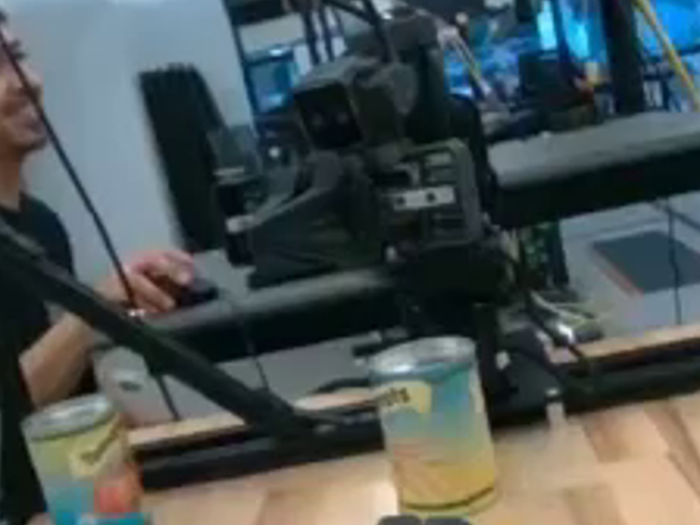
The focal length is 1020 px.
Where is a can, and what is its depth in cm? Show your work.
Location: (439, 448)
Opposite edges: (387, 438), (485, 418)
Size in pixels = sqrt((485 - 387)**2 + (438 - 418)**2) = 100 px
Physical size ~ 6.0 cm
Distance from the camera = focal length * physical size / size in pixels = 1020 * 6.0 / 100 = 61.2 cm
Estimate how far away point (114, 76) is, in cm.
485.4
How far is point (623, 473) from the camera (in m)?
0.629
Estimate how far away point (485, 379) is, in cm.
74.9
